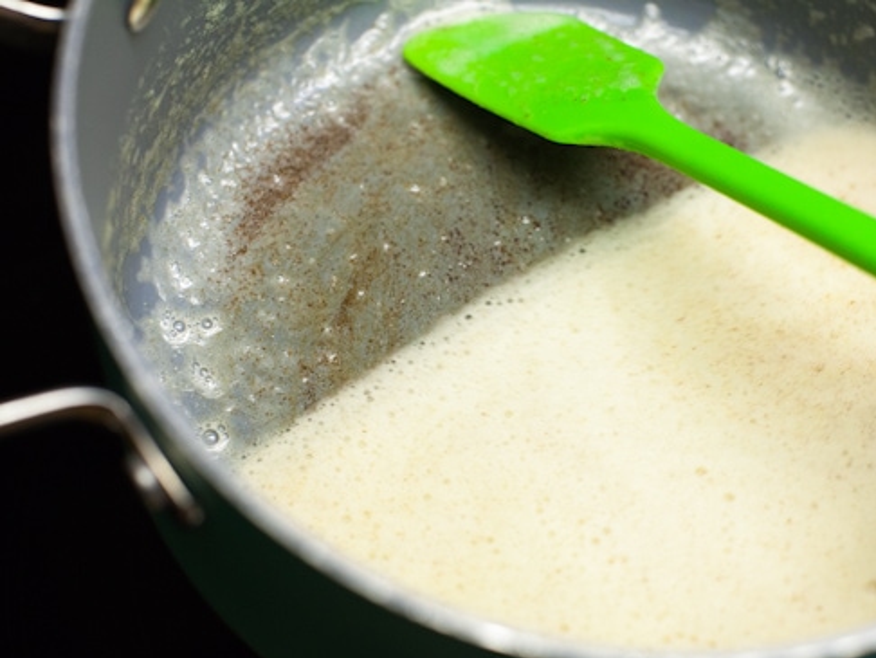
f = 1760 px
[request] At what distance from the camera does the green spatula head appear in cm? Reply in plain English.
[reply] The green spatula head sits 52.1 centimetres from the camera.
